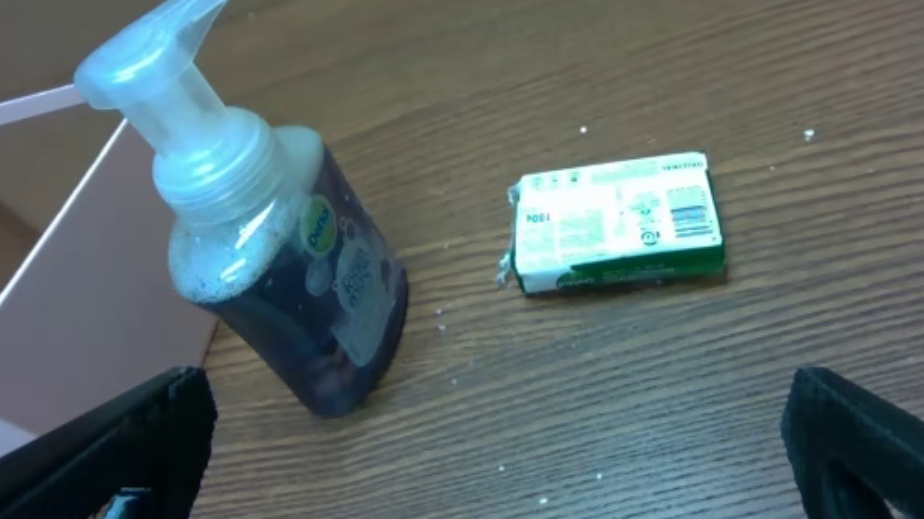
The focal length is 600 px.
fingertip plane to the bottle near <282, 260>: 11cm
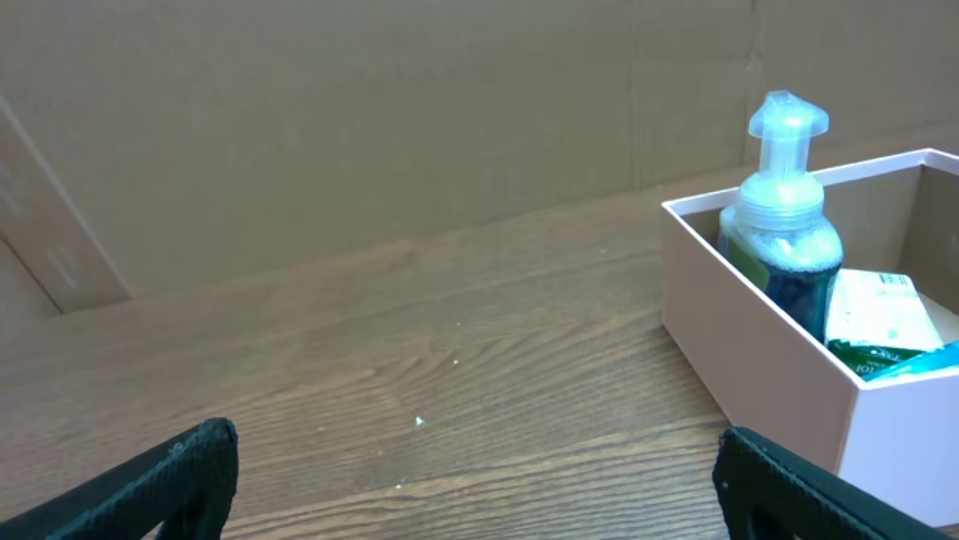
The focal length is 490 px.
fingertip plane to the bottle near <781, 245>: 17cm
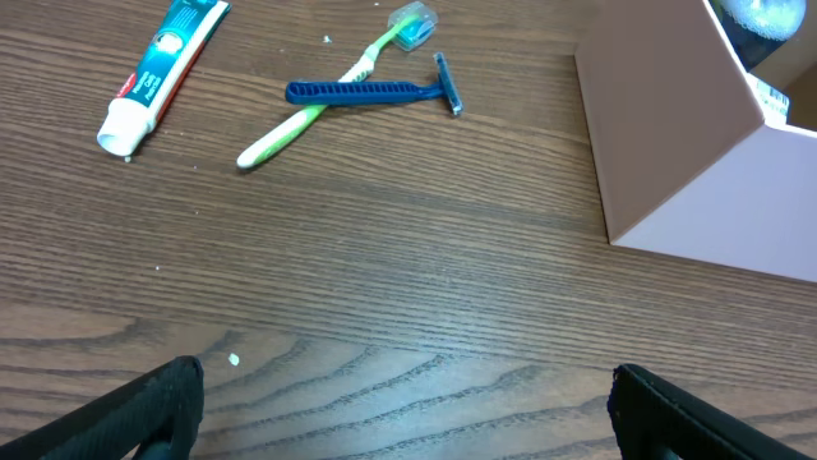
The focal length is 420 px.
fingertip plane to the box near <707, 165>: 11cm
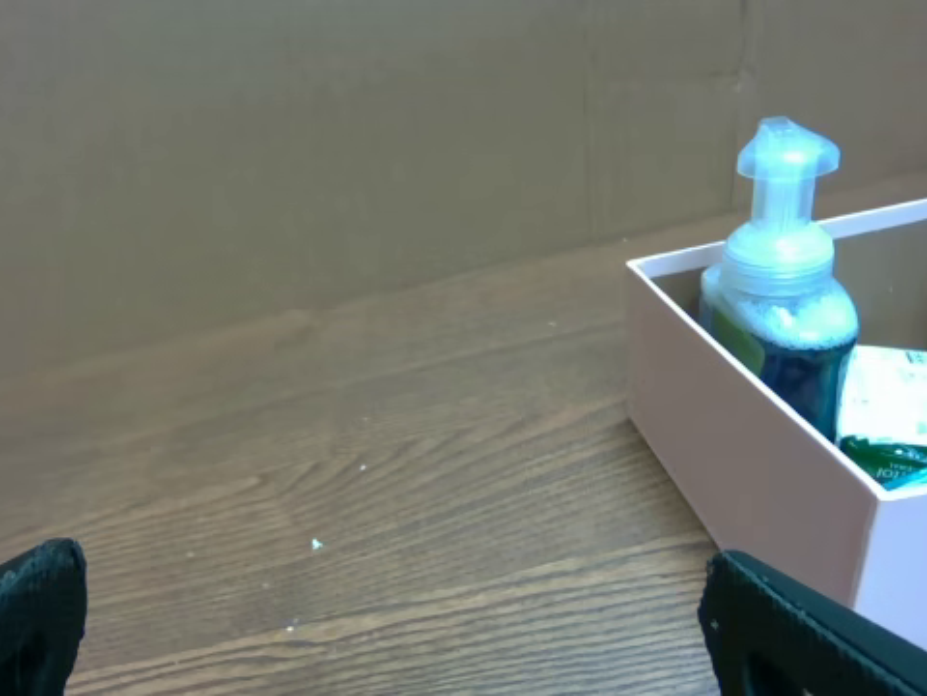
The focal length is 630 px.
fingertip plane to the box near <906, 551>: 7cm
